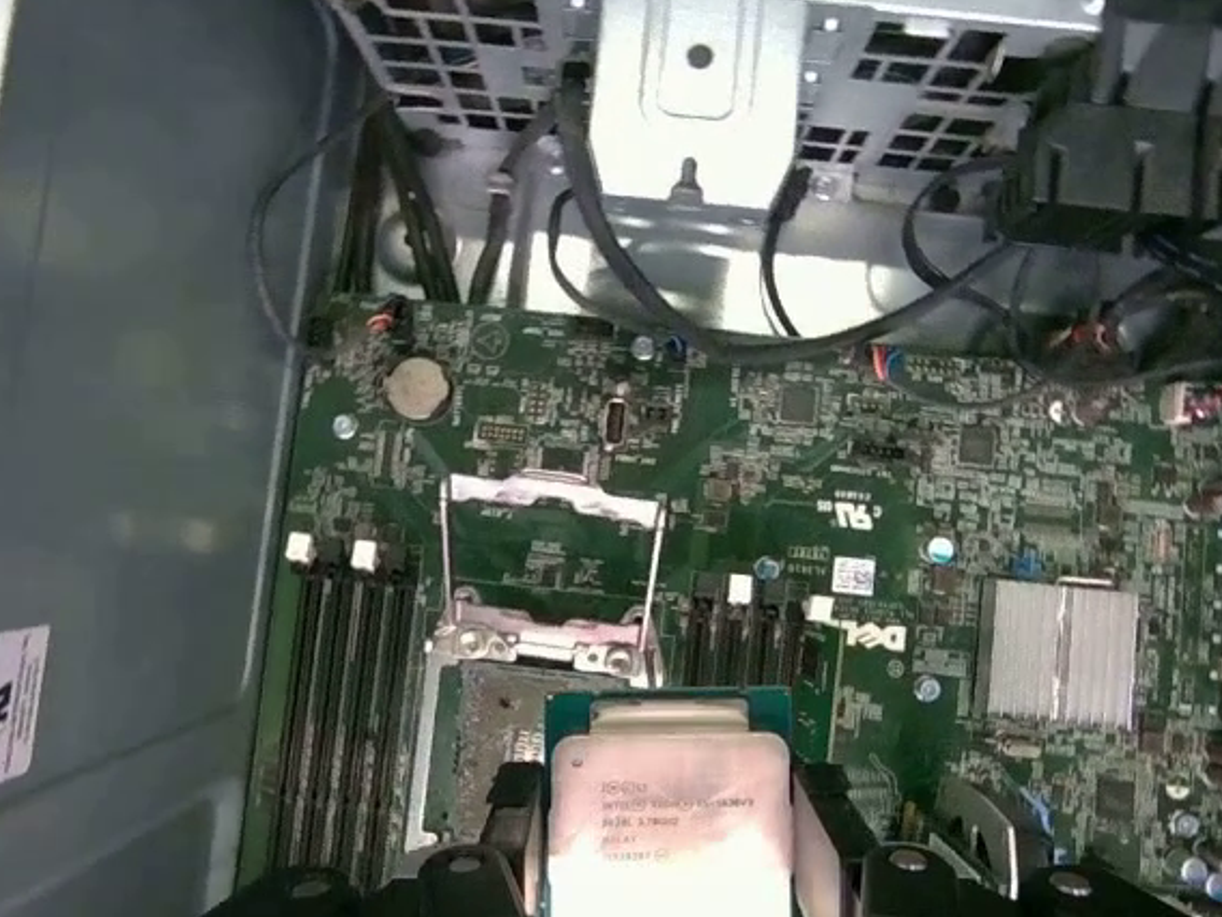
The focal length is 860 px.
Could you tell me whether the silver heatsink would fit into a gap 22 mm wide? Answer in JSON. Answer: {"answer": false}
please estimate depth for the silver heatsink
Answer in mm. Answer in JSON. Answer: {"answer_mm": 257}
